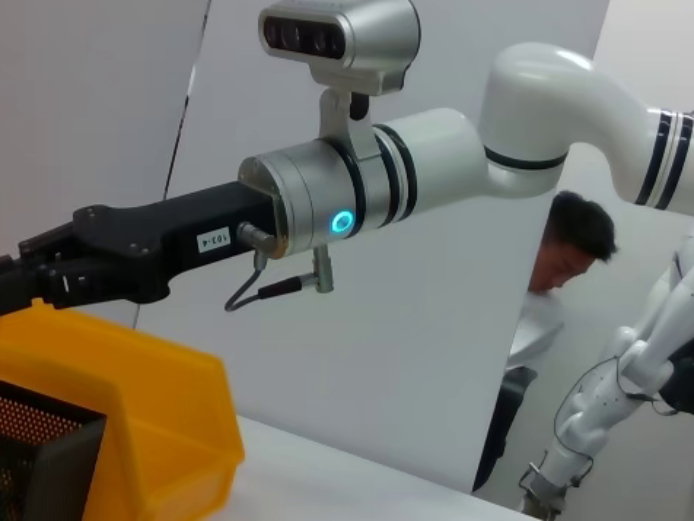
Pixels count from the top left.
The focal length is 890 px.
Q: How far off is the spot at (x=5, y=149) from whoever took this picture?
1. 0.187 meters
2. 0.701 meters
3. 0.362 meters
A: 2
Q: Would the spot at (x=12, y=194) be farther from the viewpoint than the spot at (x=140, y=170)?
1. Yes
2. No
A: 2
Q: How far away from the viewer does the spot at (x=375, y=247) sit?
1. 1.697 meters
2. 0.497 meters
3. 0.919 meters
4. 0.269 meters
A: 3
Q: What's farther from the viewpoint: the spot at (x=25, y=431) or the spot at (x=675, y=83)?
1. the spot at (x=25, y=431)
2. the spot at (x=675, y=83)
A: 2
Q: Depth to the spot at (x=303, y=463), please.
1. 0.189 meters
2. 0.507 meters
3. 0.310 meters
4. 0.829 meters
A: 4
